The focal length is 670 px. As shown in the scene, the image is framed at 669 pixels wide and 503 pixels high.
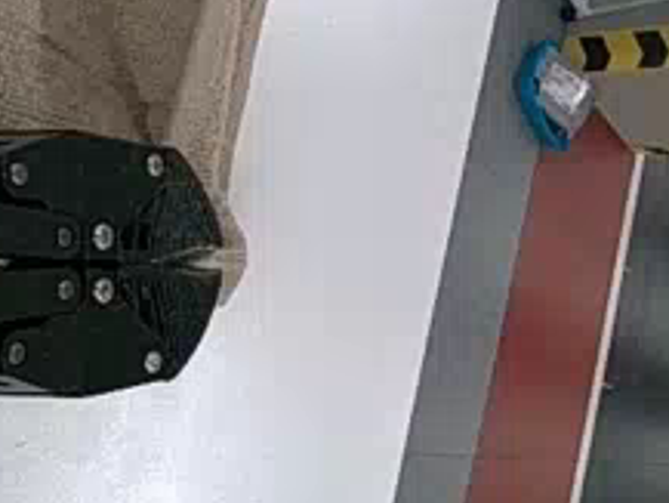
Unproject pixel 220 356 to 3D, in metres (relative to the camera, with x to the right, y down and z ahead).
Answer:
(-0.049, 0.047, 0.308)

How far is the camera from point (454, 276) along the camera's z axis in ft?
6.041

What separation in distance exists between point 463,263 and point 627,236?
1.314 metres

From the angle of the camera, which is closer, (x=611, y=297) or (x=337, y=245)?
(x=337, y=245)

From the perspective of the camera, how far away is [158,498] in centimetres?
29.2

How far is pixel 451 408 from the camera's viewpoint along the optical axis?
187.9 cm

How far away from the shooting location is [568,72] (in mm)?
1986

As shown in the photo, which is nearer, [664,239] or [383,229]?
[383,229]

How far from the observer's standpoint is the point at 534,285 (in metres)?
2.195

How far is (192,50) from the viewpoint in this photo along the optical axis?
0.252 m

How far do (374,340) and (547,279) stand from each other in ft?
6.602

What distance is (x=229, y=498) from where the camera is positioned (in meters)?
0.317

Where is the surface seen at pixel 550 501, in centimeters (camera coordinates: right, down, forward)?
(82.0, 95.5, 244.0)

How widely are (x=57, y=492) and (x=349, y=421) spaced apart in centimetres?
15.3

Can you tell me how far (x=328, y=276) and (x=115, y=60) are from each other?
148mm

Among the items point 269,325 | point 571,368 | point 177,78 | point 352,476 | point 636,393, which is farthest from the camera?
point 636,393

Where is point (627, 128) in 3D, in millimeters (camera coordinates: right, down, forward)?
(1151, -488, 2494)

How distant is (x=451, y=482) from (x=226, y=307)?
177.3cm

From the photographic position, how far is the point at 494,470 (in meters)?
2.109

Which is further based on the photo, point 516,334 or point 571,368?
point 571,368

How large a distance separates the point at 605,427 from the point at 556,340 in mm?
749

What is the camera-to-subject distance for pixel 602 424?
9.138 feet

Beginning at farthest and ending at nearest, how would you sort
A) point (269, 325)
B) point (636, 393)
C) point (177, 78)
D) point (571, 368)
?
point (636, 393), point (571, 368), point (269, 325), point (177, 78)
